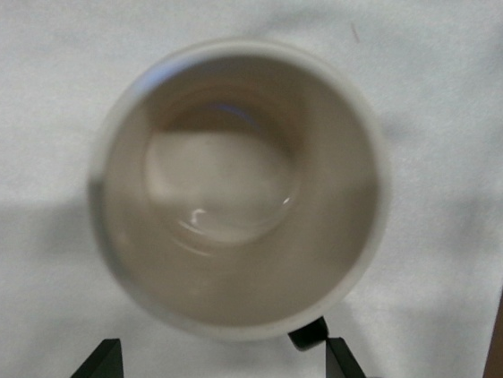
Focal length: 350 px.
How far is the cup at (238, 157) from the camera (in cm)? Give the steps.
Physical size ≈ 15.0 cm
Edge pixels: (238, 39), (238, 339)
Apparent size = 339 - 39 = 300 px
Depth = focal length · physical size / apparent size = 350 · 15.0 / 300 = 17.5 cm
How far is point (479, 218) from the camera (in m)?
0.194
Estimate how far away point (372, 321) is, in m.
0.197
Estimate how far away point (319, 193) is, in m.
0.188
